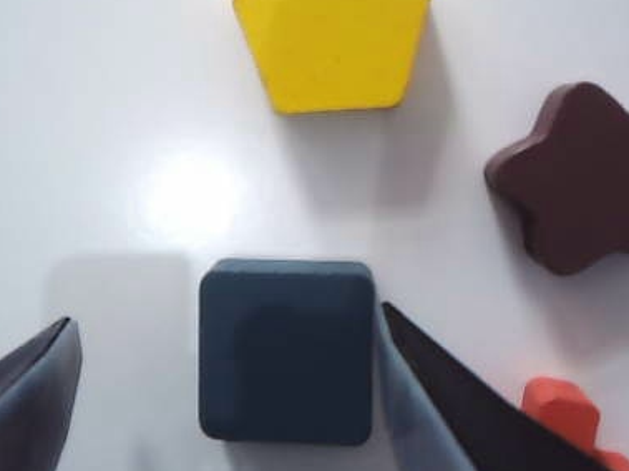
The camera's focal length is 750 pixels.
the cube at (289, 352) width estimate: 3.2 centimeters
the brown star at (593, 176) / the yellow pentagon at (331, 17) distance: 5.3 centimeters
